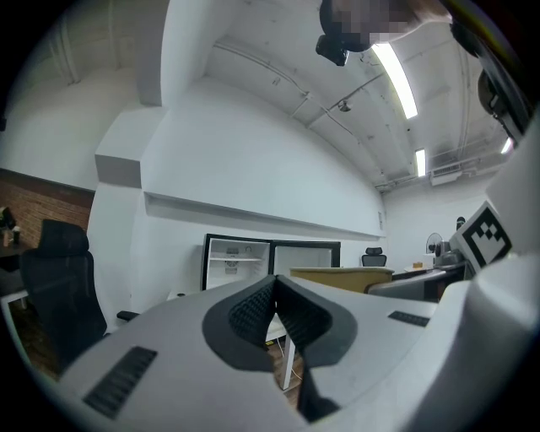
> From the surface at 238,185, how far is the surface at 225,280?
0.77 meters
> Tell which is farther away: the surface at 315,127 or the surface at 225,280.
the surface at 315,127
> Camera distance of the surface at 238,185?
1.07 meters
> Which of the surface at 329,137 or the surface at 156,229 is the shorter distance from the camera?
the surface at 156,229
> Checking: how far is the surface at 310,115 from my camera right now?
1.60 meters
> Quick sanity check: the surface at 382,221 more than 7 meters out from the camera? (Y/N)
N
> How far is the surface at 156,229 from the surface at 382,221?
5.09 meters
